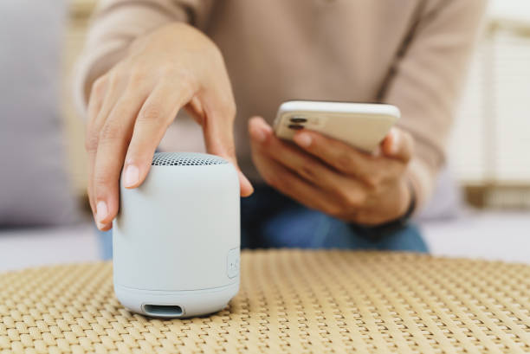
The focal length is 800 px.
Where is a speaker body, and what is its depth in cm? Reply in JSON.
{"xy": [178, 237], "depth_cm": 44.6}
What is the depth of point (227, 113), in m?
0.53
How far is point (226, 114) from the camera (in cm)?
53.3
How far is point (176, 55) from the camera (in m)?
0.52
